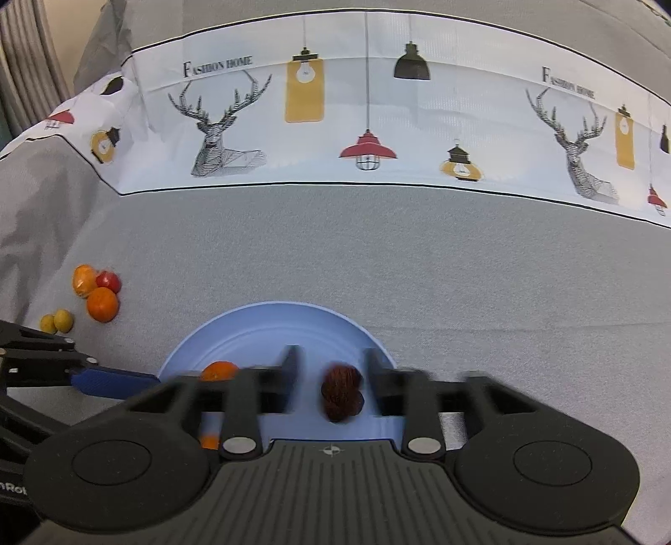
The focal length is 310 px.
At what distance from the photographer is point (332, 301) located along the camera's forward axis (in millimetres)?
288

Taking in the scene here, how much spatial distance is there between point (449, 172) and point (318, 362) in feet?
1.049

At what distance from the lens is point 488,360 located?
0.784ft

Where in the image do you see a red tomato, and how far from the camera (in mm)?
(108, 282), 289 mm

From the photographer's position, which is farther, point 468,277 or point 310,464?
point 468,277

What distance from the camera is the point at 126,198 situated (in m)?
0.419

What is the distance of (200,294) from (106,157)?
34.5 cm

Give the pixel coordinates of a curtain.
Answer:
[25,63]

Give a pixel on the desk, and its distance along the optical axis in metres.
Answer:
(420, 260), 0.312 metres

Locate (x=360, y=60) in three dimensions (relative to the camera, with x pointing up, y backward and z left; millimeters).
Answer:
(338, -393, -42)

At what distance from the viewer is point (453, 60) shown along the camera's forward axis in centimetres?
37.1

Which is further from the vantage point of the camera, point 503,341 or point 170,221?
point 170,221

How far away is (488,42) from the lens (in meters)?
0.344

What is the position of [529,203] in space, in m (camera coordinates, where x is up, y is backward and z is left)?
(0.109, -0.366, -0.275)

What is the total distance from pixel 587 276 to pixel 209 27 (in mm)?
675

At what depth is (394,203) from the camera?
37.0 centimetres

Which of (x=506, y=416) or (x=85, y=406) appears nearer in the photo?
(x=506, y=416)

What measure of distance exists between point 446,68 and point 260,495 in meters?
0.530

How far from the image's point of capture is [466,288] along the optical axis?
287 millimetres

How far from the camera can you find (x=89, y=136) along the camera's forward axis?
0.351m
